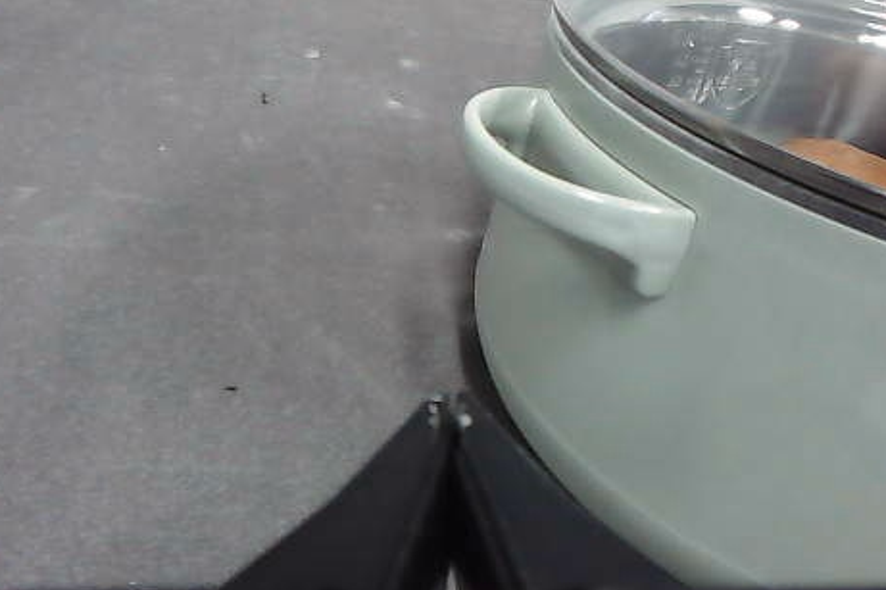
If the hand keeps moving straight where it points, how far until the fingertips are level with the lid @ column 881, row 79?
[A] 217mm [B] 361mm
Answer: A
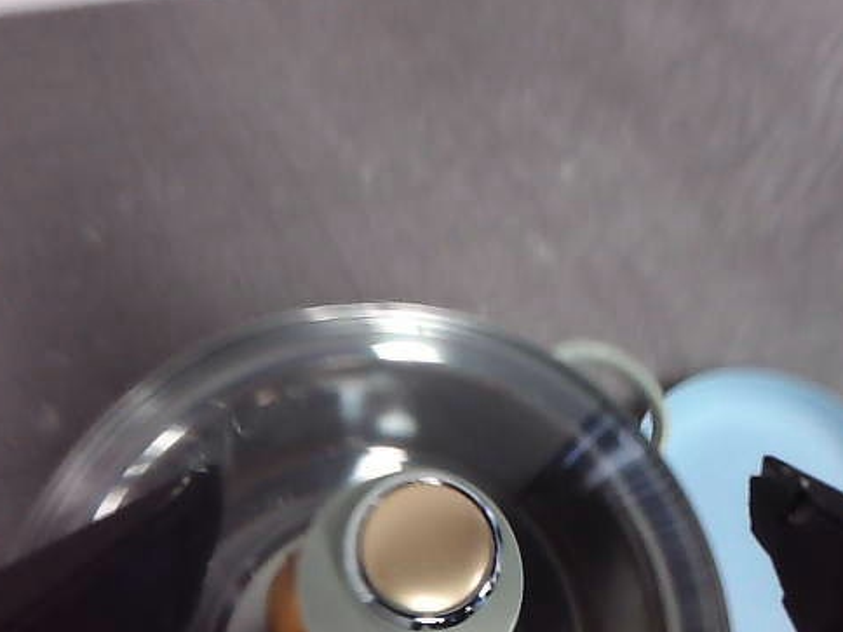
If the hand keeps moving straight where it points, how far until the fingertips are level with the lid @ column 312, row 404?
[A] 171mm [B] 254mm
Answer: A
